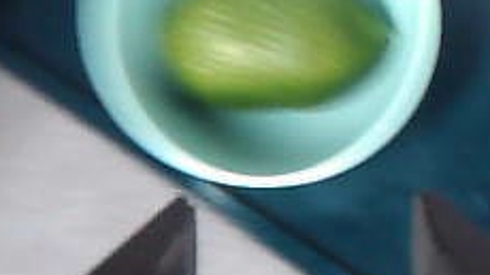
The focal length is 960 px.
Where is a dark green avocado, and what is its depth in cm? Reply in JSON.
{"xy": [278, 39], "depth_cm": 33.8}
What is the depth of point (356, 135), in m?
0.332
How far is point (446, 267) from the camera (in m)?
0.100
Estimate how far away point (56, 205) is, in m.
0.382
